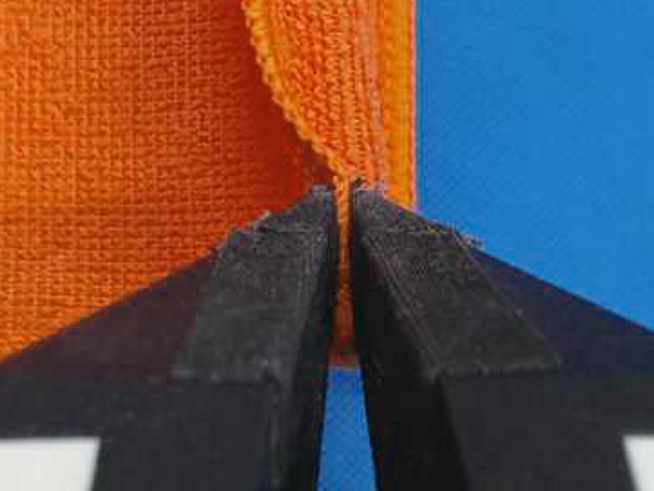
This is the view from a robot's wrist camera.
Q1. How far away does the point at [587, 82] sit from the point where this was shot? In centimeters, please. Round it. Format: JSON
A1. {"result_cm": 21}

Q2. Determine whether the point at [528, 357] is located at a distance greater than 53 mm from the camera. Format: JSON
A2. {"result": true}

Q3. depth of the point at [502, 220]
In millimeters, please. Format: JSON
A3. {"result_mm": 206}

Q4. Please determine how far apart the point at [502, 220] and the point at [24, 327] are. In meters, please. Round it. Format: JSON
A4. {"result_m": 0.08}

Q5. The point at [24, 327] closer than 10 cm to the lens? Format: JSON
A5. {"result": false}

